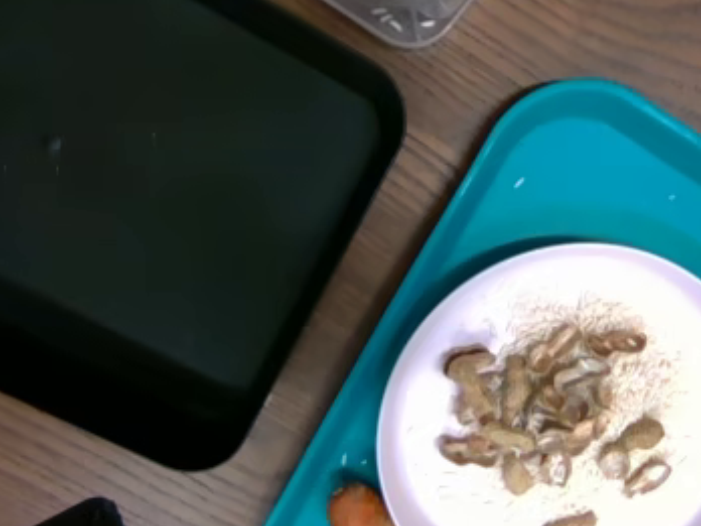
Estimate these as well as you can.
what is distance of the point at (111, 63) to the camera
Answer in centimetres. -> 30.0 cm.
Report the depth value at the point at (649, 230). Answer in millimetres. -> 295 mm.
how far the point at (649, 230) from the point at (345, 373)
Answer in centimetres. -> 16.0 cm.
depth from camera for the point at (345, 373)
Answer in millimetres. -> 314 mm.
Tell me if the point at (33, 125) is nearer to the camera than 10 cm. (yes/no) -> No.
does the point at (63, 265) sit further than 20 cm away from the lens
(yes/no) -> Yes.
